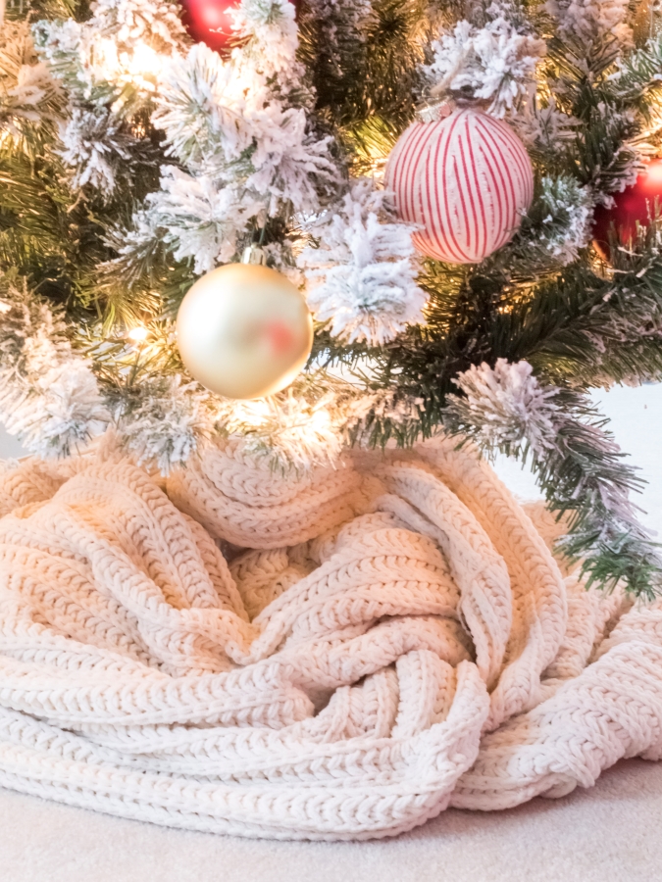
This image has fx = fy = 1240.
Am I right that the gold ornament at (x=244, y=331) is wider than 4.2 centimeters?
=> Yes
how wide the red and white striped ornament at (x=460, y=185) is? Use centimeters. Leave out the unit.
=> 8.0
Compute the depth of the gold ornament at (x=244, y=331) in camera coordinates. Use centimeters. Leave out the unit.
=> 63.7
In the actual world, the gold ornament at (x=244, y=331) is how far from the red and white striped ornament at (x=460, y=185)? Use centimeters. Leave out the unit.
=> 14.0
